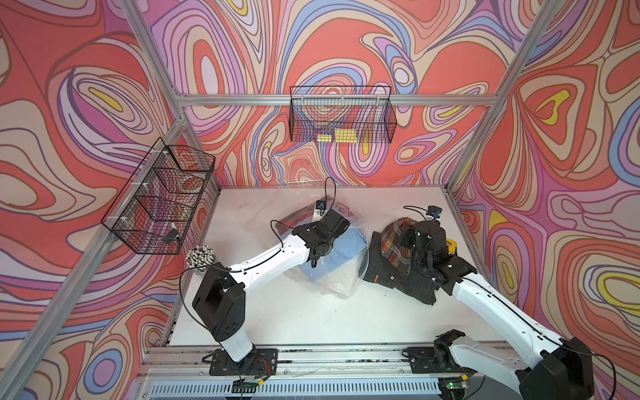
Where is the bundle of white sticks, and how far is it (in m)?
(199, 256), 0.774 m
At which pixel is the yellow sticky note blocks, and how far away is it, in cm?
(341, 136), 84.7 cm
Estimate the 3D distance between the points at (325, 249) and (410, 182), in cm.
82.5
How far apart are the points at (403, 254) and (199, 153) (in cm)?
77.8
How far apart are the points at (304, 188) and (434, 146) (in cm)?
63.7
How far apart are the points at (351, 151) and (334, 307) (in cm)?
67.4
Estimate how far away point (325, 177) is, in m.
1.234
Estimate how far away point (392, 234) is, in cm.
88.7
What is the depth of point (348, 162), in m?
1.171
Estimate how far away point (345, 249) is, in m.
0.970
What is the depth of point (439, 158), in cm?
115.9
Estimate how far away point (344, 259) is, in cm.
95.7
